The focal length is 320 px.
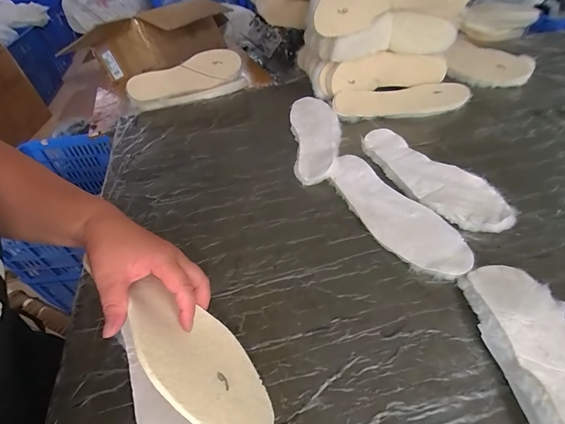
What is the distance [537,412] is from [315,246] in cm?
27.7

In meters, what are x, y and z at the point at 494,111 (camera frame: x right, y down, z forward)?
(0.433, -0.206, 0.656)

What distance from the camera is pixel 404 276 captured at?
409 millimetres

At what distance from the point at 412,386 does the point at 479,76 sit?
727 millimetres

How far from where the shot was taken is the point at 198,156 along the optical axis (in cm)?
63.9

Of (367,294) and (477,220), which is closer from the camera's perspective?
(367,294)

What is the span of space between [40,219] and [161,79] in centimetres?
55.0

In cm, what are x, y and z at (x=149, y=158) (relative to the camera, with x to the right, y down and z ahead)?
(-26.7, -10.7, 64.4)

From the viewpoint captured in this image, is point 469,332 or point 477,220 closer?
point 469,332

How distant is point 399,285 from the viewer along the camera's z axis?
40.0cm

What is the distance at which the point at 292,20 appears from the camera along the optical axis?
77.9cm

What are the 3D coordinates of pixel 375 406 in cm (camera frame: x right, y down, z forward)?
(9.0, 18.9, 31.3)

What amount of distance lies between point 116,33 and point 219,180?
0.971 metres

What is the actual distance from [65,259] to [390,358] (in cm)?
106.1

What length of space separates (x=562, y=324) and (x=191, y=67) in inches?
32.34

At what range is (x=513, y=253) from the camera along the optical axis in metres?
0.420

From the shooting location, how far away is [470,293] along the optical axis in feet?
1.198

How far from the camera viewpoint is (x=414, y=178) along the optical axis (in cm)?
51.5

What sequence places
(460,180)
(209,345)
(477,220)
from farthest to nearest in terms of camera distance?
1. (460,180)
2. (477,220)
3. (209,345)

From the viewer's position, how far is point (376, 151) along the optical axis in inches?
22.63

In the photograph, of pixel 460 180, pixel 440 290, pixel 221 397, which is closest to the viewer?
pixel 221 397

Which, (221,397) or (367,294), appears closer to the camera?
(221,397)

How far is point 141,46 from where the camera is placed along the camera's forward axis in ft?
3.755
